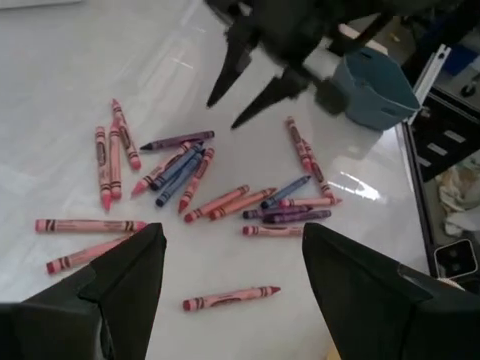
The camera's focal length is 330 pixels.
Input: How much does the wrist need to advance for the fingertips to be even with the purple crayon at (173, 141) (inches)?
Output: ~10.0 in
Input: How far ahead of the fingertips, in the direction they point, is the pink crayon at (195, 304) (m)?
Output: ~0.115 m
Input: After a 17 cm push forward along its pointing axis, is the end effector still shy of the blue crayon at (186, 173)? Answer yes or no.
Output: yes
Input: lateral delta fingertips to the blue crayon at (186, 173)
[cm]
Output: left by 2.9 cm
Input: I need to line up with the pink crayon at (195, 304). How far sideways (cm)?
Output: left by 1.7 cm
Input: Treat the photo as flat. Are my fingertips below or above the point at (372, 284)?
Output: above
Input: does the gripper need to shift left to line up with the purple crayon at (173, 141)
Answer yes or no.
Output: yes
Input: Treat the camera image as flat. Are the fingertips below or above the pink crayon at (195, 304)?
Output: above
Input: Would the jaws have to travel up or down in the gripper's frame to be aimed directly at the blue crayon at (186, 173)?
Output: down
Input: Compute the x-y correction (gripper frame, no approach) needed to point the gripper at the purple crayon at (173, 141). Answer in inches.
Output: left by 1.8 in and down by 0.9 in
